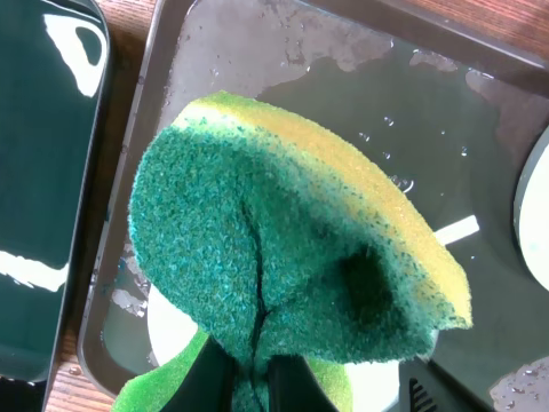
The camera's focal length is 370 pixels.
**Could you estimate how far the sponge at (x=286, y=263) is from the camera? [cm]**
I'd say 7.1 centimetres.

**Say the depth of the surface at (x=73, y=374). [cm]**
Approximately 26.2 centimetres.

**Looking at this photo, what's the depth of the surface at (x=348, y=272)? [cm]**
That's 7.2 centimetres.

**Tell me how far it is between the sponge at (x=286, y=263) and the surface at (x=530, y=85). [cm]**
Approximately 23.8 centimetres.

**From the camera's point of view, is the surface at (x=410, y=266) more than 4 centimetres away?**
Yes

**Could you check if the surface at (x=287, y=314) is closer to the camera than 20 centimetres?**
Yes

